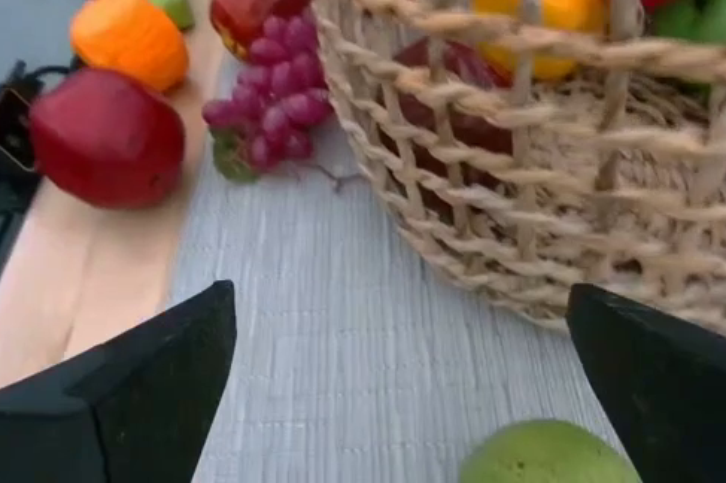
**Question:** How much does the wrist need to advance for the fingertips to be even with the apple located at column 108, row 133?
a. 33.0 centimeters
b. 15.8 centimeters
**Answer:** b

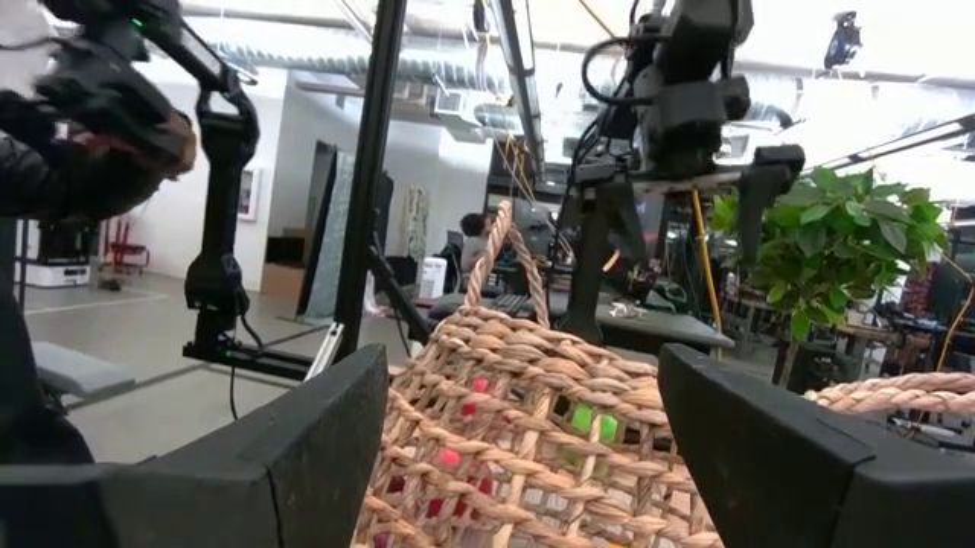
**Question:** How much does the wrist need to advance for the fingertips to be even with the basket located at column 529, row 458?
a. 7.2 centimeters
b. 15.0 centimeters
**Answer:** a

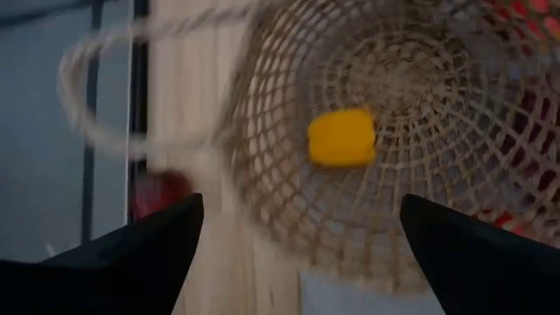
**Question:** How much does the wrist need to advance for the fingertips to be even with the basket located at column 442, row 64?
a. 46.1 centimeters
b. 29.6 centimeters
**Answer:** b

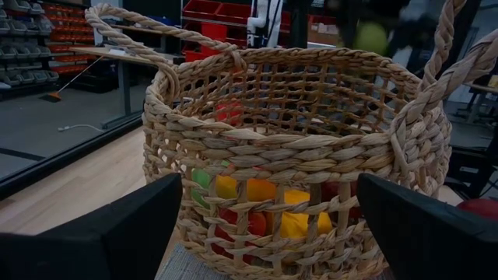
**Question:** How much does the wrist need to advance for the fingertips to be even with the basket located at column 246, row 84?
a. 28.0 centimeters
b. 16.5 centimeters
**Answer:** a

